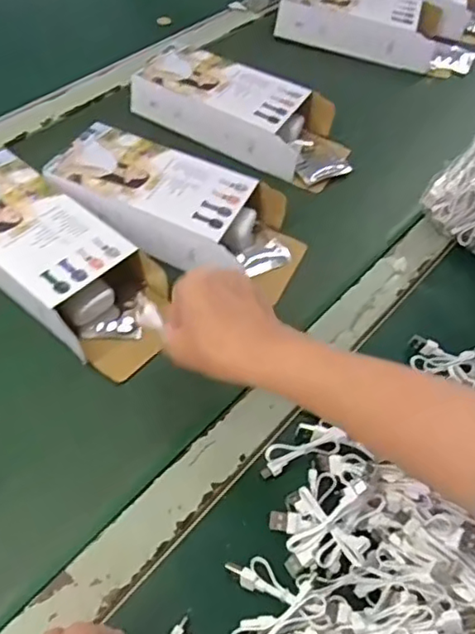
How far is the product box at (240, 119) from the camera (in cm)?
70.3
